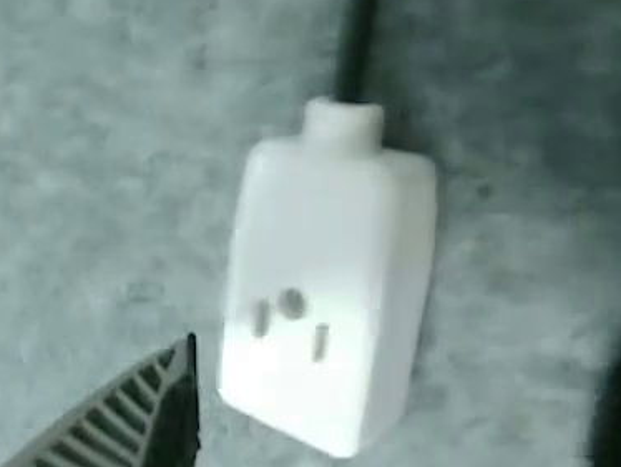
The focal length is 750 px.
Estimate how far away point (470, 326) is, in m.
0.132
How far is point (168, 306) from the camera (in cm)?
18.3
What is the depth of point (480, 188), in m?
0.124
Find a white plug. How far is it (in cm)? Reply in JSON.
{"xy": [332, 241], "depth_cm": 12.6}
